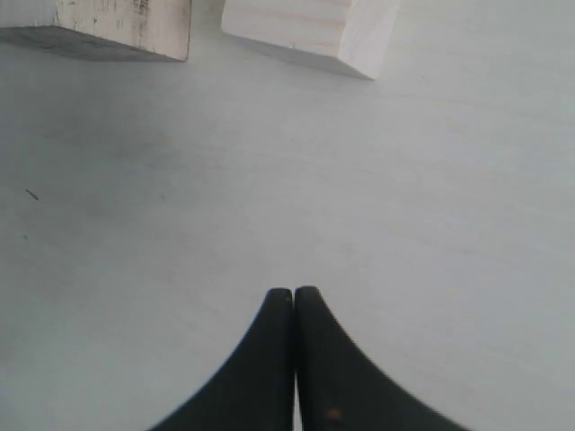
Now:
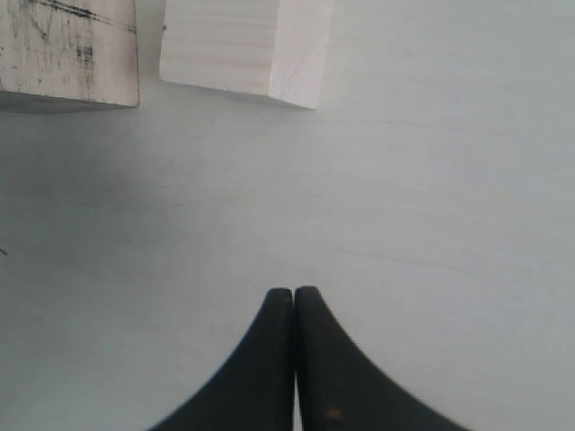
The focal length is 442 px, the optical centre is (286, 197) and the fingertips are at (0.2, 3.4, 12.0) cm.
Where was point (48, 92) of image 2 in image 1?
[101, 34]
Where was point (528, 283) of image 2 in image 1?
out of view
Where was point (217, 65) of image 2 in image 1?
[286, 21]
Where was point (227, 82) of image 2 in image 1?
[294, 39]
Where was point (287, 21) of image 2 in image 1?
out of view
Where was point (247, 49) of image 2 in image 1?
[321, 5]
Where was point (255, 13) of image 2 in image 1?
out of view
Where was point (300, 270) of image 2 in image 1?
[338, 247]
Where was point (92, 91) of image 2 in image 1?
[143, 38]
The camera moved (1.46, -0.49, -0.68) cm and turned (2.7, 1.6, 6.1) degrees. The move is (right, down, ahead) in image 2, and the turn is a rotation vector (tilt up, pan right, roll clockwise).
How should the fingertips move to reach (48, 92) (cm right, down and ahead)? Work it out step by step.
In image 1: (101, 34)
Lens distortion: small
Corrected for the turn = (101, 34) rotated by (-2.7, -1.6, -6.1) degrees = (74, 76)
Disparity in x = 74 - 48 = 26 px
Pixels from centre = 74 - 286 = -212 px
Depth = (focal length * move right - pixels from centre * move ahead) / disparity = (442 * 1.46 - (-212) * (-0.68)) / 26 = (645.32 - 144.16) / 26 = 501.16 / 26 = 19.3 cm
Right of the camera = (x - centre x) * depth / focal length = (48 - 286) * 19.3 / 442 = -10.4 cm
Down from the camera = (y - centre y) * depth / focal length = (92 - 197) * 19.3 / 442 = -4.6 cm
From the fingertips = (right, down, depth) - fingertips = (-10.4, -4.6, 19.3) - (0.2, 3.4, 12.0) = (-10.6, -8.0, 7.3) cm
Between the fingers? no
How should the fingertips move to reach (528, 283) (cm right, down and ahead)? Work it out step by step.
In image 1: out of view, so can't triangulate
Depth ≈ 17.3 cm
Right of the camera = (x - centre x) * depth / focal length = (528 - 286) * 17.3 / 442 = 9.5 cm
Down from the camera = (y - centre y) * depth / focal length = (283 - 197) * 17.3 / 442 = 3.4 cm
From the fingertips = (right, down, depth) - fingertips = (9.5, 3.4, 17.3) - (0.2, 3.4, 12.0) = (9.3, 0.0, 5.3) cm
Between the fingers? no
